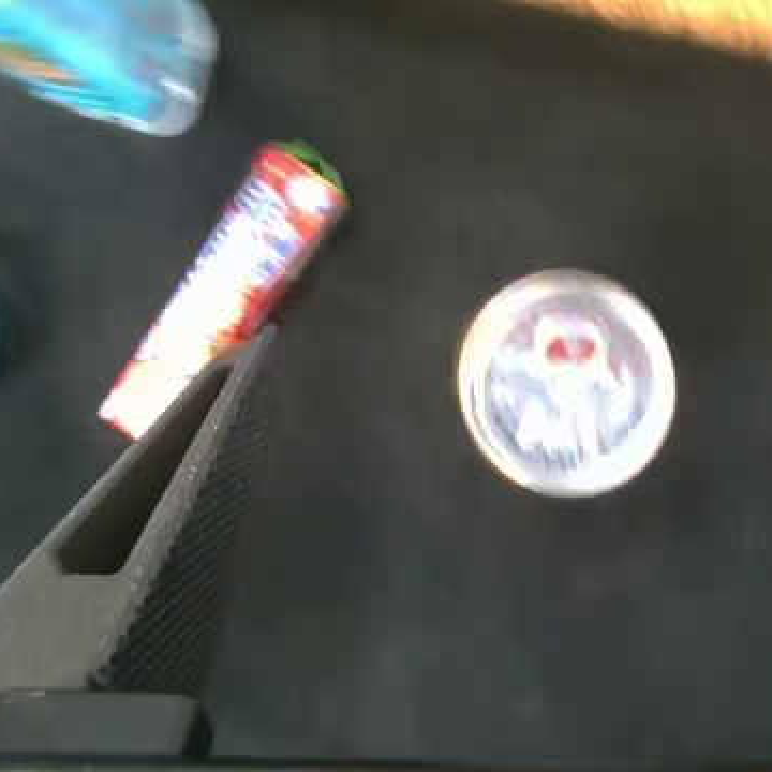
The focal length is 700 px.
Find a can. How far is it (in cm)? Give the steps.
Location: (565, 361)
Opposite edges: (566, 271), (566, 496)
Apparent size = 496 − 271 = 225 px
True size ≈ 6.3 cm
Distance = focal length × true size ÷ apparent size = 700 × 6.3 ÷ 225 = 19.6 cm
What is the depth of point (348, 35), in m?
0.28
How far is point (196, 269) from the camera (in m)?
0.27
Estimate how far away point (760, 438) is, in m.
0.28
